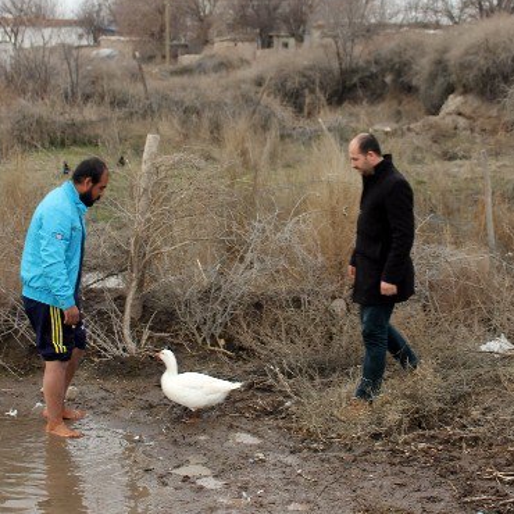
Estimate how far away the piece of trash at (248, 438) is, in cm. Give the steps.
Endpoints: (231, 435), (261, 442)
Real size ≈ 20.9 cm
Size in the image = √((261 - 231)² + (442 - 435)²) = 31 px
Focal length ≈ 1020 px
Depth = focal length × real size / size in the image = 1020 × 20.9 / 31 = 687.7 cm
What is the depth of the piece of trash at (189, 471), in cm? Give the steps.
Endpoints: (170, 471), (211, 471)
Real size ≈ 25.8 cm
Size in the image = 211 - 170 = 41 px
Depth = focal length × real size / size in the image = 1020 × 25.8 / 41 = 641.9 cm
